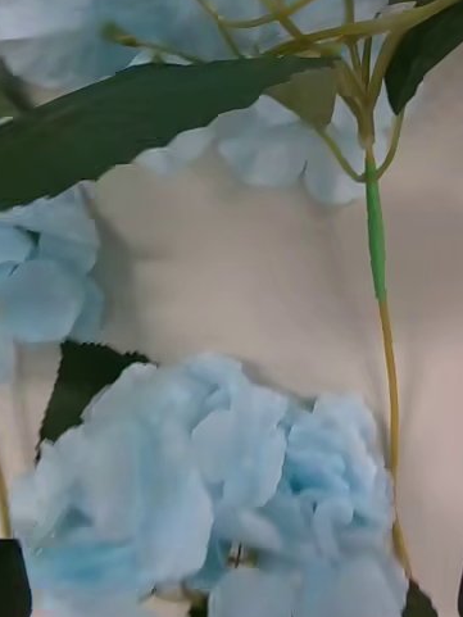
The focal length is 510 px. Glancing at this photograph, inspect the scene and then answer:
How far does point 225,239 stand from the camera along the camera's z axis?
21.3 cm

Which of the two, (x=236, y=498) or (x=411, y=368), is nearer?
(x=236, y=498)

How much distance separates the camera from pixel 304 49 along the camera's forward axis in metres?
0.119

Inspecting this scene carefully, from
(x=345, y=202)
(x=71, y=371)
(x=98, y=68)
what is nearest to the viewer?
(x=98, y=68)

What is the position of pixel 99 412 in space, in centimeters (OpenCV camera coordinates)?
(-5.0, 4.0, 19.3)

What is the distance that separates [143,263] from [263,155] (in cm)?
7.3

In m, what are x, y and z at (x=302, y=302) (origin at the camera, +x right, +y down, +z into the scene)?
(0.029, -0.003, 0.208)

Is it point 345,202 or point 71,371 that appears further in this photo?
point 71,371

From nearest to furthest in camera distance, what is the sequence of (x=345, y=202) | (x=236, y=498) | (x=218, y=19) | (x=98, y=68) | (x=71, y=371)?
(x=218, y=19) → (x=98, y=68) → (x=236, y=498) → (x=345, y=202) → (x=71, y=371)

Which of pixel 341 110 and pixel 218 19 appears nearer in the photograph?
pixel 218 19

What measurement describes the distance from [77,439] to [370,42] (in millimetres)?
169

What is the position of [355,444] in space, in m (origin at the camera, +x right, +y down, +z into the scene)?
(0.046, 0.050, 0.186)

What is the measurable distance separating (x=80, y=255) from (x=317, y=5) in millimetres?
138

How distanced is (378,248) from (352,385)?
0.069 m

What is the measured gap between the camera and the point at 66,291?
0.678 ft

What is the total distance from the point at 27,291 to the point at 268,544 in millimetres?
130

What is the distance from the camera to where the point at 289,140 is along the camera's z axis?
0.194 metres

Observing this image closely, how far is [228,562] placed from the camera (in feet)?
0.586

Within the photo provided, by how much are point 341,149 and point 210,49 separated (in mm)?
73

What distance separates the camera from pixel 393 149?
182 millimetres

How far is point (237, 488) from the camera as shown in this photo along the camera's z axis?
0.171m

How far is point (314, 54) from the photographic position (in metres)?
0.120

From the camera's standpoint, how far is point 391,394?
19.6cm
